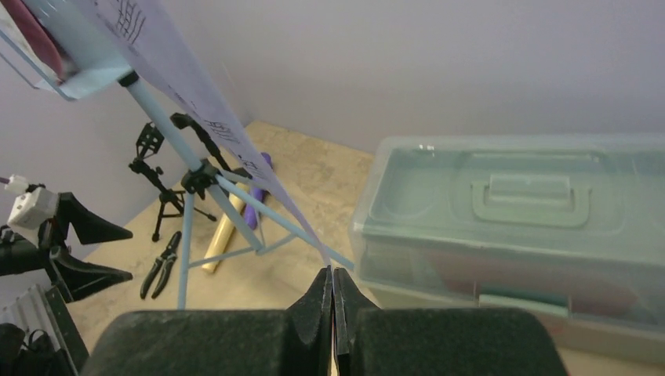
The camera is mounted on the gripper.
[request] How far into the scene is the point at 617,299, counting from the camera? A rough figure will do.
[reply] 33 cm
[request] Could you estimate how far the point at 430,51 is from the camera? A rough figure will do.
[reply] 54 cm
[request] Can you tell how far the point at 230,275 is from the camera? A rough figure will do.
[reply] 70 cm
